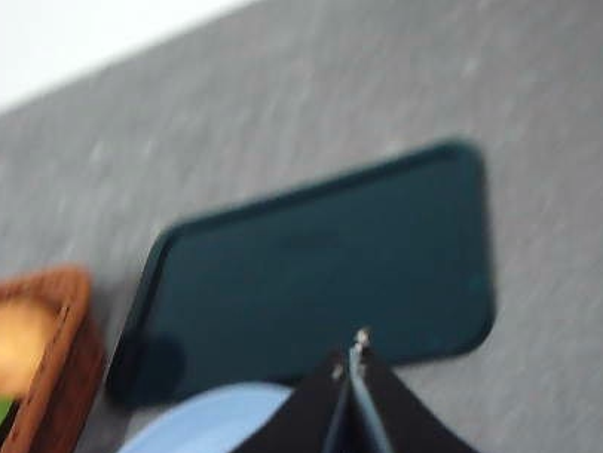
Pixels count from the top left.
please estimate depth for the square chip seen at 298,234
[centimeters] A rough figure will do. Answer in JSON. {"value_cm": null}
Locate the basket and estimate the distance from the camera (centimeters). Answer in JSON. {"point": [54, 403], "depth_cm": 42}
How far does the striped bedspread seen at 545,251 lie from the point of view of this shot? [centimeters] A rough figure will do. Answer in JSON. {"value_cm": null}
